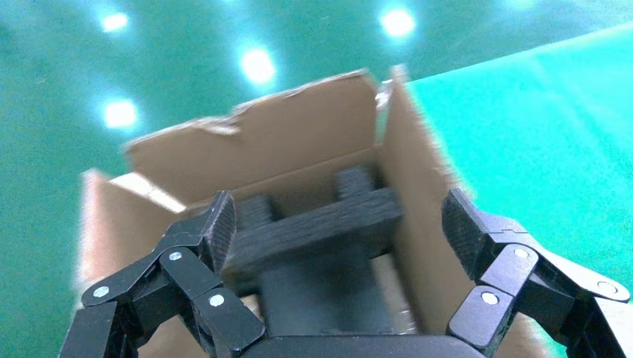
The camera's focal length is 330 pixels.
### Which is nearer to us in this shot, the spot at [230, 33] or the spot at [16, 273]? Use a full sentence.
Looking at the spot at [230, 33] and the spot at [16, 273], what sits nearer the lens is the spot at [16, 273].

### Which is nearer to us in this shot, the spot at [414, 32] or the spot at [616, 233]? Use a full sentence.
Looking at the spot at [414, 32] and the spot at [616, 233], what sits nearer the lens is the spot at [616, 233].

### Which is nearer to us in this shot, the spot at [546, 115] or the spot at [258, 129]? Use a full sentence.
Looking at the spot at [546, 115] and the spot at [258, 129], what sits nearer the lens is the spot at [258, 129].

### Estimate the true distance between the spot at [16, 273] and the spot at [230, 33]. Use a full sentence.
In the real scene, the spot at [16, 273] and the spot at [230, 33] are separated by 47.5 cm, point to point.

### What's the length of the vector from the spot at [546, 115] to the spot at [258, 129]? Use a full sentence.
As the crow flies, the spot at [546, 115] to the spot at [258, 129] is 41.9 cm.

